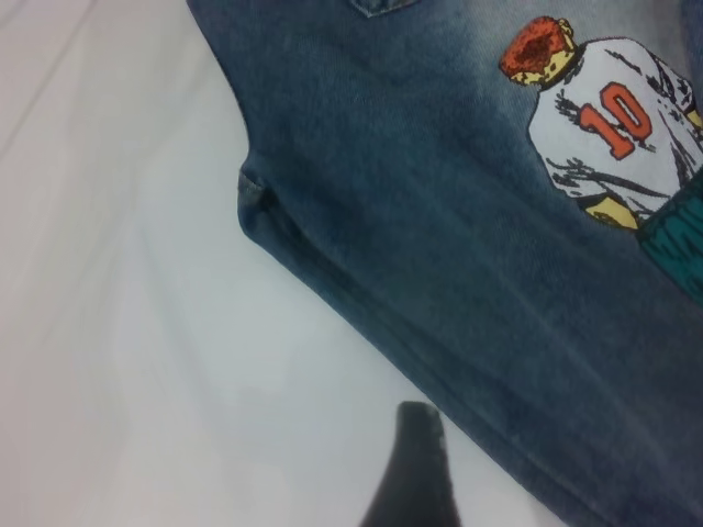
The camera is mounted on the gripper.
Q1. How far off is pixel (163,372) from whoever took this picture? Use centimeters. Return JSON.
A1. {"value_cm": 29.5}

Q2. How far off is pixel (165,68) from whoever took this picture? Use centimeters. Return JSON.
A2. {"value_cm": 35.4}

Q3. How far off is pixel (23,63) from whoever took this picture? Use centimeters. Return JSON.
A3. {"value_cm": 40.6}

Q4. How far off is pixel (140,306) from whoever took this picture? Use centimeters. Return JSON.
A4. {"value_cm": 31.3}

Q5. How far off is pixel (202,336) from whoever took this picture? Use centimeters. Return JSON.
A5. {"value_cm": 29.2}

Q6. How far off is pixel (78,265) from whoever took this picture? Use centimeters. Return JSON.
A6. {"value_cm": 33.9}

